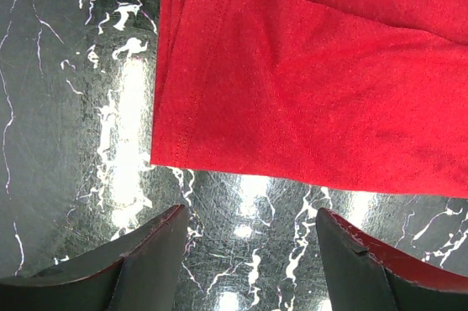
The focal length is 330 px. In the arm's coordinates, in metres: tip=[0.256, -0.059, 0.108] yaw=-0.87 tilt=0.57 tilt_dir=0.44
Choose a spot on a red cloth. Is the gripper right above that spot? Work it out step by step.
Red cloth: pixel (352, 79)
Spot straight below the gripper: (232, 159)
Error right in the picture ≈ 0.087 m
Error up in the picture ≈ 0.056 m
Picture right, in the arm's axes = (cos(yaw), sin(yaw)) = (cos(-0.87), sin(-0.87)) = (0.645, -0.764)
Picture up, in the arm's axes = (-sin(yaw), cos(yaw)) = (0.764, 0.645)
Move = error right × picture right + error up × picture up = 0.087 × (0.645, -0.764) + 0.056 × (0.764, 0.645) = (0.099, -0.030) m
Goal = tip + move = (0.256, -0.059) + (0.099, -0.030) = (0.355, -0.089) m
Distance to move = √(0.099² + (-0.030)²) = 0.103 m
Lined up (within 0.02 m)? 0.103 ≥ 0.02, so no
